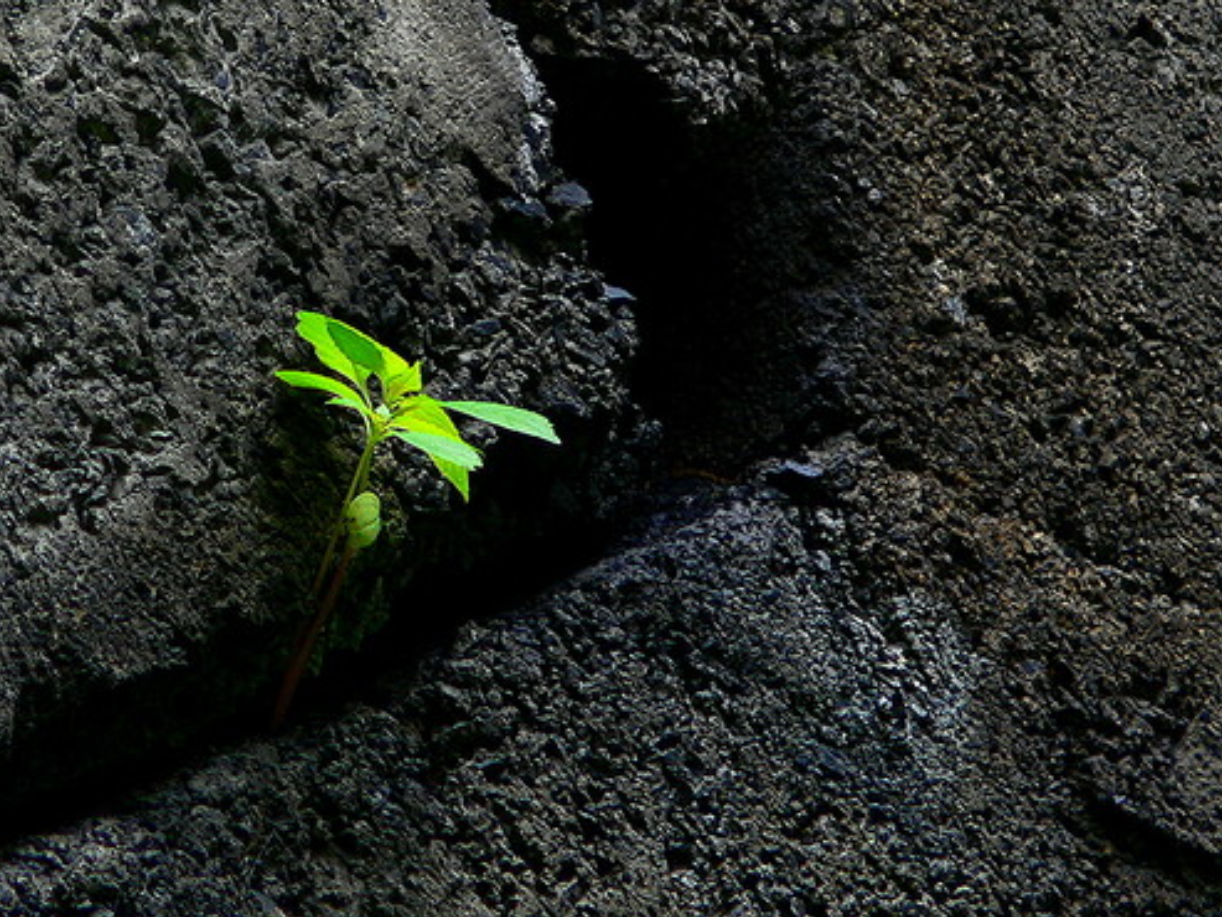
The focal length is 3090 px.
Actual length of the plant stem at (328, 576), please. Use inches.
2.5
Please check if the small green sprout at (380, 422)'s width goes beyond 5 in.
No.
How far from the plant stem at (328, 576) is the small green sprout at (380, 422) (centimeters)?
4.2
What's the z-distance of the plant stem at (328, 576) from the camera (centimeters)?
62.1
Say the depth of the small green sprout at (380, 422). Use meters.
0.593
